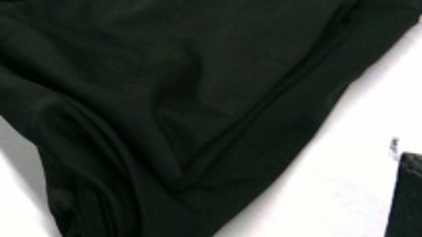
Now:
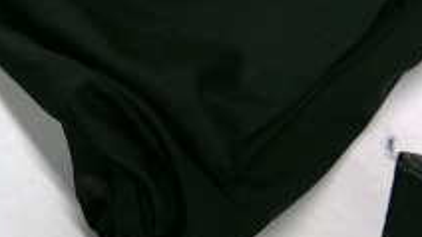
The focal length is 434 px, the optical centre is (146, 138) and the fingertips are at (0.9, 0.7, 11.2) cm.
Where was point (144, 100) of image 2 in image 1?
[105, 119]
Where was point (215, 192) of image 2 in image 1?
[169, 199]
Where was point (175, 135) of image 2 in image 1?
[133, 149]
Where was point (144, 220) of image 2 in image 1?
[107, 227]
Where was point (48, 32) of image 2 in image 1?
[22, 61]
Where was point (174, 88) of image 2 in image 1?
[130, 107]
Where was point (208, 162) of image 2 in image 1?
[161, 172]
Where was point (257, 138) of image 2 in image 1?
[210, 148]
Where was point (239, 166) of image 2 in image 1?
[193, 174]
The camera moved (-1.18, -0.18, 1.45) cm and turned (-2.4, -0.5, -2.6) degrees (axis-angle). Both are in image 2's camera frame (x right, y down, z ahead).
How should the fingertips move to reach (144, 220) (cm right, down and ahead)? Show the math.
Same point in image 1: (107, 227)
Lens distortion: small
With the camera's turn undone = (107, 227) rotated by (2.4, 0.5, 2.6) degrees = (108, 206)
Shift in x = 108 - 144 = -36 px
Pixels from centre = 108 - 146 = -38 px
Depth = (focal length * move right - pixels from centre * move ahead) / shift = (434 * (-1.18) - (-38) * 1.45) / (-36) = (-512.12 - (-55.1)) / (-36) = -457.02 / (-36) = 12.7 cm
Right of the camera = (x - centre x) * depth / focal length = (144 - 146) * 12.7 / 434 = -0.1 cm
Down from the camera = (y - centre y) * depth / focal length = (220 - 138) * 12.7 / 434 = 2.4 cm
Offset = (right, down, depth) - fingertips = (-0.1, 2.4, 12.7) - (0.9, 0.7, 11.2) = (-1.0, 1.7, 1.5) cm
Between the fingers? no
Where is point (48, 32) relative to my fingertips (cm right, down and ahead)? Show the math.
Same point in image 1: (22, 61)
Lens distortion: small
With the camera's turn undone = (22, 61) rotated by (2.4, 0.5, 2.6) degrees = (29, 37)
Shift in x = 29 - 48 = -19 px
Pixels from centre = 29 - 146 = -117 px
Depth = (focal length * move right - pixels from centre * move ahead) / shift = (434 * (-1.18) - (-117) * 1.45) / (-19) = (-512.12 - (-169.65)) / (-19) = -342.47 / (-19) = 18.0 cm
Right of the camera = (x - centre x) * depth / focal length = (48 - 146) * 18.0 / 434 = -4.1 cm
Down from the camera = (y - centre y) * depth / focal length = (32 - 138) * 18.0 / 434 = -4.4 cm
Offset = (right, down, depth) - fingertips = (-4.1, -4.4, 18.0) - (0.9, 0.7, 11.2) = (-5.0, -5.1, 6.8) cm
Between the fingers? no
